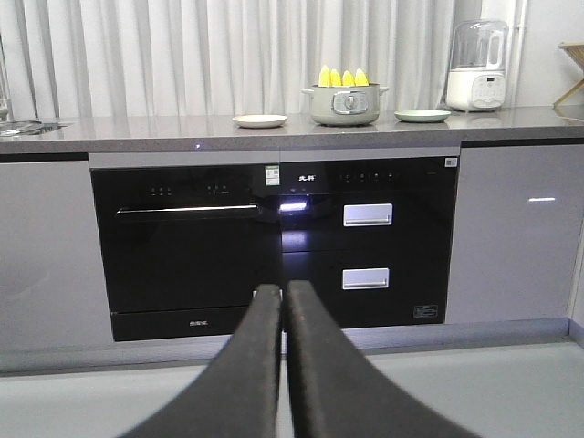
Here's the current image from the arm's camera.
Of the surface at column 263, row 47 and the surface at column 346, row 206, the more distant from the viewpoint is the surface at column 263, row 47.
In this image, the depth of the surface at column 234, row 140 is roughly 1.39 meters.
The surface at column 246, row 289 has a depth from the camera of 1.55 meters.
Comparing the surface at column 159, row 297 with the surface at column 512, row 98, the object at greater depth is the surface at column 512, row 98.
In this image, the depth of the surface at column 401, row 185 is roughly 1.48 meters.
